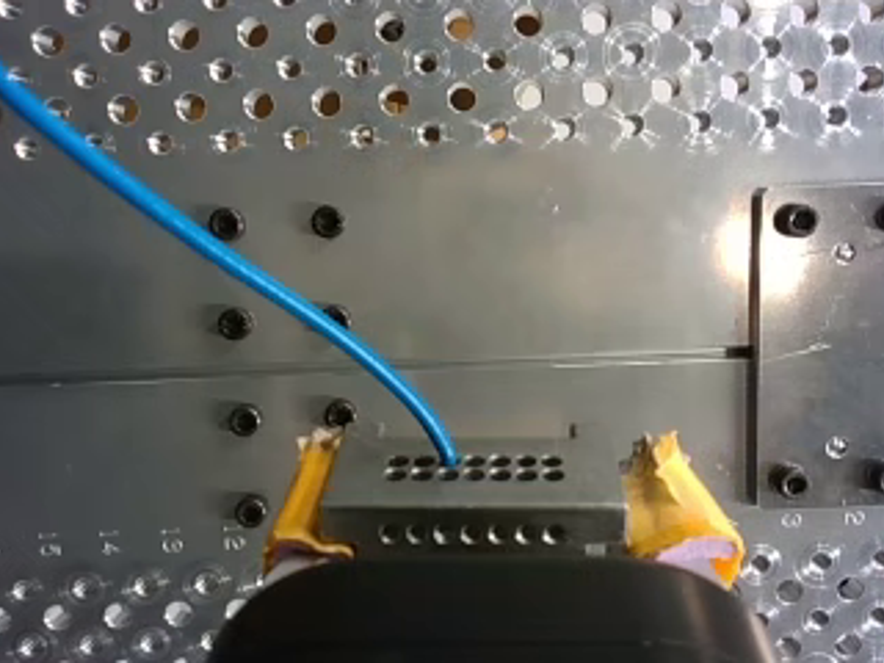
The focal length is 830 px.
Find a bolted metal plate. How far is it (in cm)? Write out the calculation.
Location: (841, 258)
Edge pixels: (836, 505), (841, 187)
Apparent span = √((841 − 836)² + (505 − 187)²) = 318 px
True span ≈ 9.8 cm
Depth = focal length × true span / apparent span = 830 × 9.8 / 318 = 25.6 cm
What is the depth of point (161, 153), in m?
0.249
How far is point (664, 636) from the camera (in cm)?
7.8
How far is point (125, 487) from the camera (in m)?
0.266
